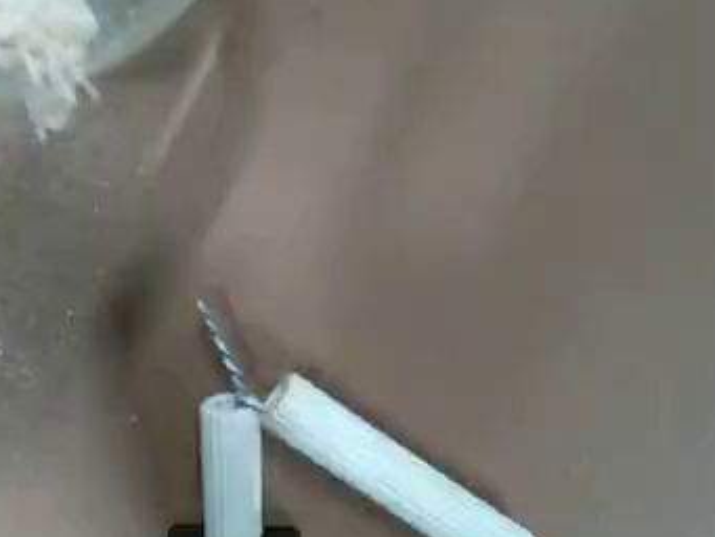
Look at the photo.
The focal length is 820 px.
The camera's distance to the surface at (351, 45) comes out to 0.13 m.
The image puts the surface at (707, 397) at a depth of 0.15 m.
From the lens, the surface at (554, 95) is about 0.14 m away.
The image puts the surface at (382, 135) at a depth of 0.14 m.
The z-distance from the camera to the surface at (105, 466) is 0.15 m.
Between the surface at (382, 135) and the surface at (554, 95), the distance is 0.03 m.
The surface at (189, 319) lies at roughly 0.14 m from the camera.
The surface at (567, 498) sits 0.16 m from the camera.
